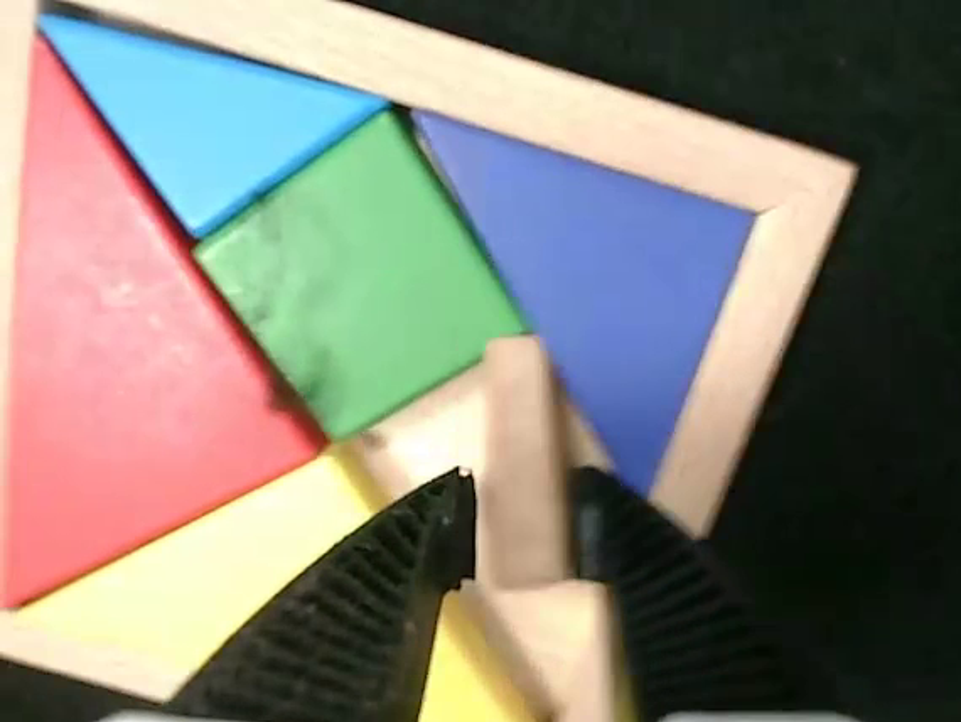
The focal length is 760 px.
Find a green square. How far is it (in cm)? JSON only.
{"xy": [356, 296], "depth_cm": 11.7}
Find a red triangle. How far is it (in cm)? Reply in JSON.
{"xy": [120, 370], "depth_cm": 12.4}
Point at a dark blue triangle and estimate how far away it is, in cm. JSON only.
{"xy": [607, 287], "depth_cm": 11.5}
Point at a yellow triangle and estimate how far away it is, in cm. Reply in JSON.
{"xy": [203, 582], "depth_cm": 13.7}
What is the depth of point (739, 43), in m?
0.11
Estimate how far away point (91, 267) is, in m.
0.12
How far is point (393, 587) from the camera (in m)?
0.10
